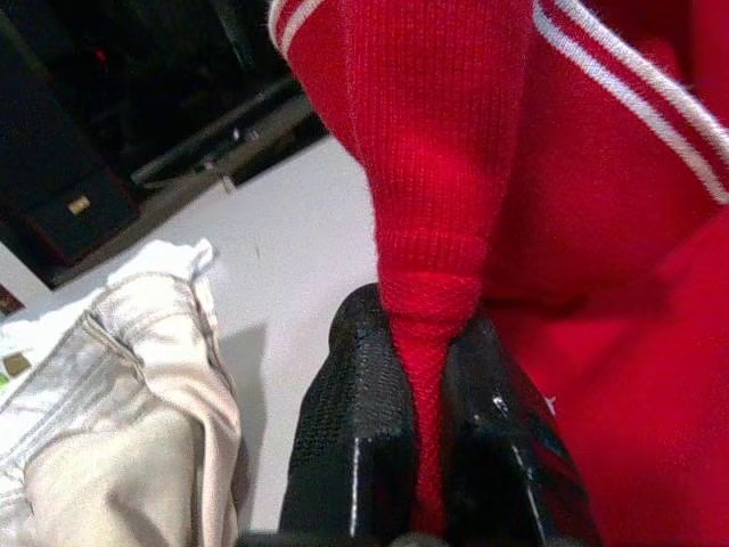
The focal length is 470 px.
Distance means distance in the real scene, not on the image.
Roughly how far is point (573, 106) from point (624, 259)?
0.139ft

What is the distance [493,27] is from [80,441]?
274 millimetres

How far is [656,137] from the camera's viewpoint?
91 millimetres

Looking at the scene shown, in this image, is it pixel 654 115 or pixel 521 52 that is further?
pixel 654 115

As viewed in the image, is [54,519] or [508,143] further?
[54,519]

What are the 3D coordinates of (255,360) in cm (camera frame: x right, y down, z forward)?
(-8.6, 6.9, 36.5)

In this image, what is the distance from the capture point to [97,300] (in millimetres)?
288

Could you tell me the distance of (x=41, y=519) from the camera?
8.28 inches

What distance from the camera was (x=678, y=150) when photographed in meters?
0.092

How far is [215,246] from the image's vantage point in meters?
0.612

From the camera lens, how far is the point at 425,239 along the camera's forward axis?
0.066m

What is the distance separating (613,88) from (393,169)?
5.1 centimetres

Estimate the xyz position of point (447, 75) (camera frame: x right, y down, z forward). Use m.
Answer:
(0.011, -0.027, 0.062)

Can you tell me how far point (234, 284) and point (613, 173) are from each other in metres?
0.444

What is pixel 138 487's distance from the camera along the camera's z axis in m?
0.207

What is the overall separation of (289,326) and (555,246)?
30.1 cm

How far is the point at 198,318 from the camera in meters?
0.297

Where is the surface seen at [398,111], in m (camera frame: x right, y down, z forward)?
(0.005, -0.023, 0.065)

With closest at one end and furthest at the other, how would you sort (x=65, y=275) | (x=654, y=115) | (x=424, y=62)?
(x=424, y=62) < (x=654, y=115) < (x=65, y=275)

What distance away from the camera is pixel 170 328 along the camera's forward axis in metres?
0.279

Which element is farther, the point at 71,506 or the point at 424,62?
the point at 71,506

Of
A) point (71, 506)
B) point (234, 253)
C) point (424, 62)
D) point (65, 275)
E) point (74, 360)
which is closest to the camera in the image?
point (424, 62)

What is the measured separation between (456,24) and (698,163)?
0.216 ft
